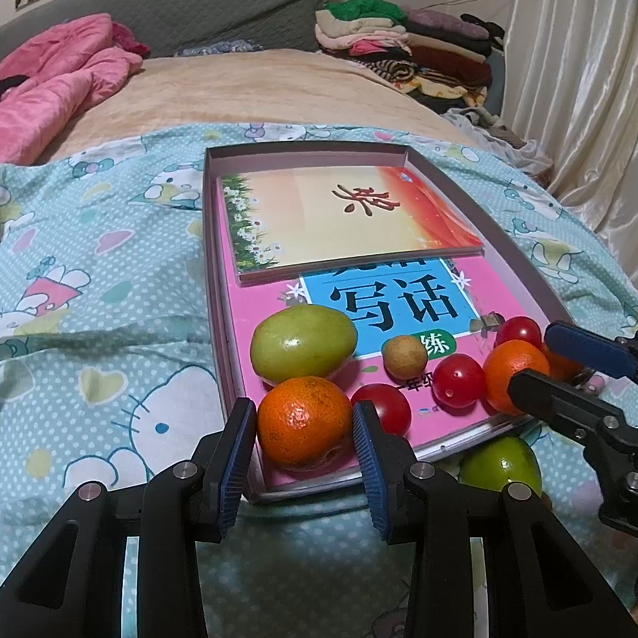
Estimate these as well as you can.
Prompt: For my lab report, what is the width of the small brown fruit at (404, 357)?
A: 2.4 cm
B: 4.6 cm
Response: A

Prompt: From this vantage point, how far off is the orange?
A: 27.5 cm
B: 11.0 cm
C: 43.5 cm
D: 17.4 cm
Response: B

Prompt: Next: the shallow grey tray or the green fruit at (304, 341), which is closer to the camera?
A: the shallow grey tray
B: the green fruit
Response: B

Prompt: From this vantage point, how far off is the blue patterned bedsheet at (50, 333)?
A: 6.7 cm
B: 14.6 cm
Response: B

